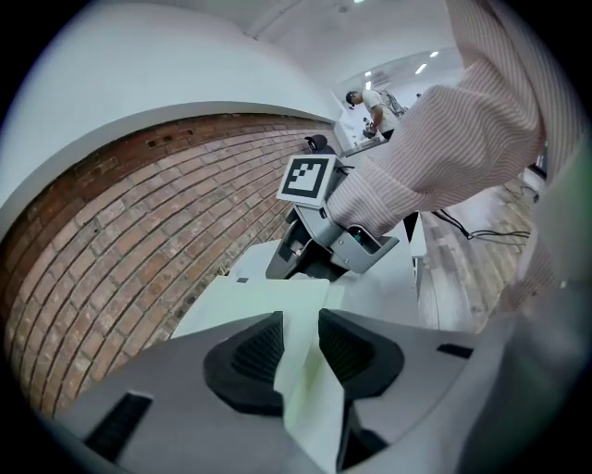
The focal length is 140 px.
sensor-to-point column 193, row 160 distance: 47.4 cm.
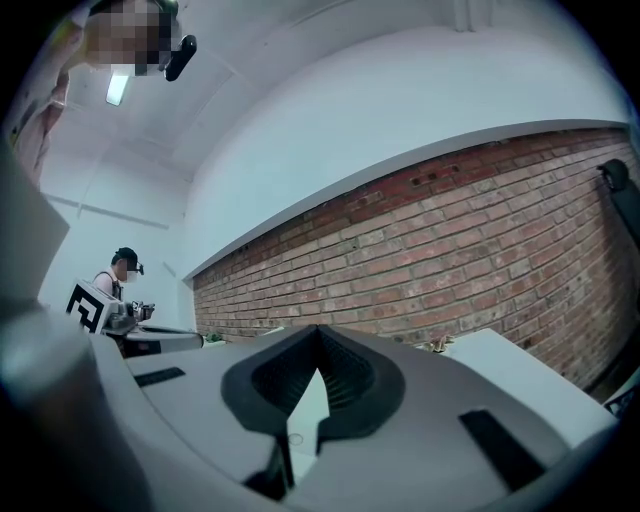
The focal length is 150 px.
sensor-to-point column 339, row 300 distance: 62.6 cm.
